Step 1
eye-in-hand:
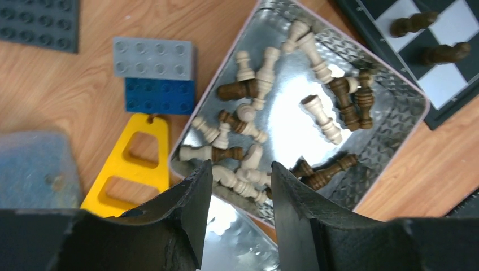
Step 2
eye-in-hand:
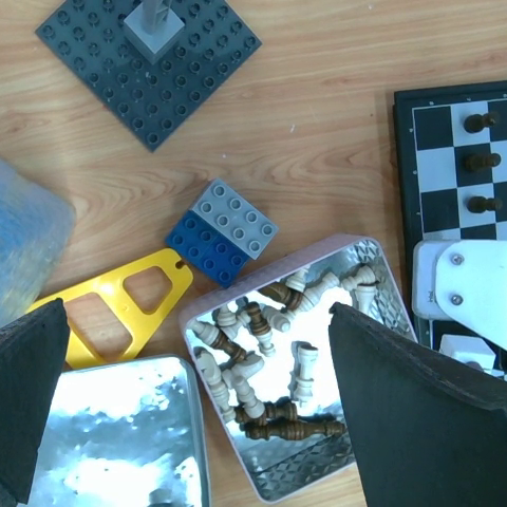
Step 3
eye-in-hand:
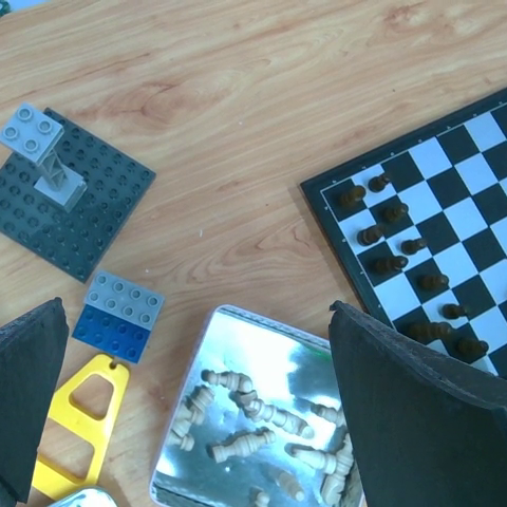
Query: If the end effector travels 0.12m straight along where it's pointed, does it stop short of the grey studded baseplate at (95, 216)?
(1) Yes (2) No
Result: (1)
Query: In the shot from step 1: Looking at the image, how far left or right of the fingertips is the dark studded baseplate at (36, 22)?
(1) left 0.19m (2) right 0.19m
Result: (1)
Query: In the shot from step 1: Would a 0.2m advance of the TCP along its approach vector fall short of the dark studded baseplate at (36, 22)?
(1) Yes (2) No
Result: (2)
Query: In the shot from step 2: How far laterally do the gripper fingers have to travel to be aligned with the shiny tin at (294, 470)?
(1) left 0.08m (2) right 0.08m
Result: (2)
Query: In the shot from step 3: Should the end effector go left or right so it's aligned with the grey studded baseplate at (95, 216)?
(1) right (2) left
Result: (2)
